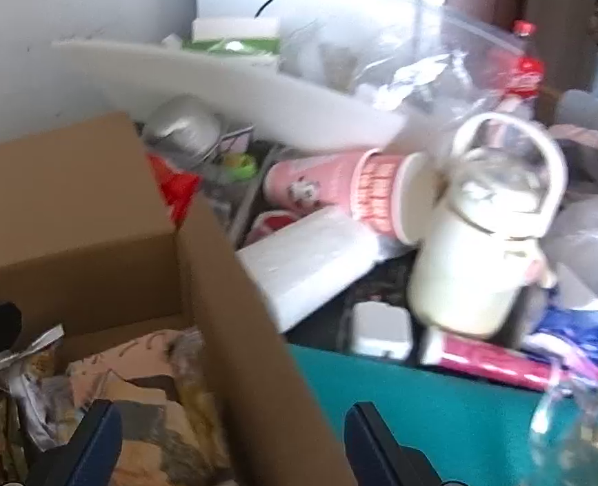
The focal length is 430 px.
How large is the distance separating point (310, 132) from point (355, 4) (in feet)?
1.549

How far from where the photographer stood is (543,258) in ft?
1.073

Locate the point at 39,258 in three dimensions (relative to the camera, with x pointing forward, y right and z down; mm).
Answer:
(248, -174, 6)

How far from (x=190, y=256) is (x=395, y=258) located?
0.819ft

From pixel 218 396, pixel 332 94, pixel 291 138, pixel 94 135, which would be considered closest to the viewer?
pixel 218 396

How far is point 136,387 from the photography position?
17.7 cm

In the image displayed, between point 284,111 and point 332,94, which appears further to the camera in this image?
point 284,111

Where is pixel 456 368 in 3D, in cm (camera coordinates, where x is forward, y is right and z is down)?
(31.7, 13.1, 9.7)

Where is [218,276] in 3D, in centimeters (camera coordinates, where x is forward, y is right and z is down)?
(23.3, -4.4, 1.8)

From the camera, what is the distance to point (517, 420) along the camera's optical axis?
0.284m

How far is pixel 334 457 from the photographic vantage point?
0.470 ft

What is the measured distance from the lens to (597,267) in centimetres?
31.7

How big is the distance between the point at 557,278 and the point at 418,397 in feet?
0.539

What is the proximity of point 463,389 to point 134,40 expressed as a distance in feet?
2.644

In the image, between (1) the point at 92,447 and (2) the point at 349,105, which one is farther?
(2) the point at 349,105

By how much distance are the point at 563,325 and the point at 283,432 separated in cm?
27.6

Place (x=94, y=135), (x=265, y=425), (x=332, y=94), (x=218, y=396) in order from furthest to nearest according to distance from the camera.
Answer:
1. (x=94, y=135)
2. (x=332, y=94)
3. (x=218, y=396)
4. (x=265, y=425)

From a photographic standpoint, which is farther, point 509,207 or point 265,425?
point 509,207

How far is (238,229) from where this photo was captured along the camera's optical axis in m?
0.376

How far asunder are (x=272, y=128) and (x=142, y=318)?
25.6 centimetres

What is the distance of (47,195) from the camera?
0.307 m

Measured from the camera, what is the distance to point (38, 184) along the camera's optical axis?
32.0cm

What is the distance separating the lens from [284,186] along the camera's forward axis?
0.455m
